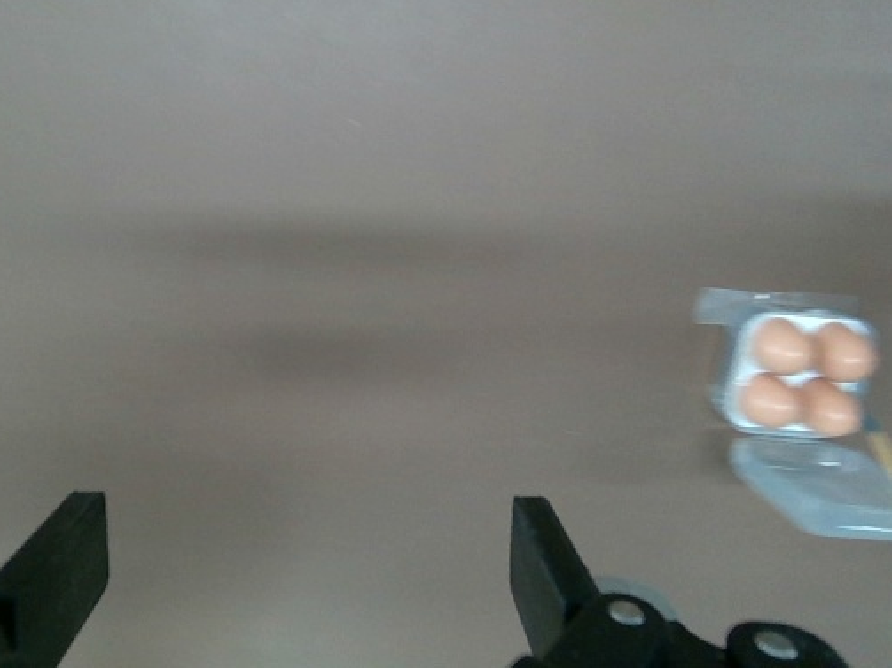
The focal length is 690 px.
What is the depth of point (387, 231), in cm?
52.2
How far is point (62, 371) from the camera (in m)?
0.534
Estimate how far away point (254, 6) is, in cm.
48.1
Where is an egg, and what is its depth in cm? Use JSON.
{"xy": [781, 348], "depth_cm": 51.7}
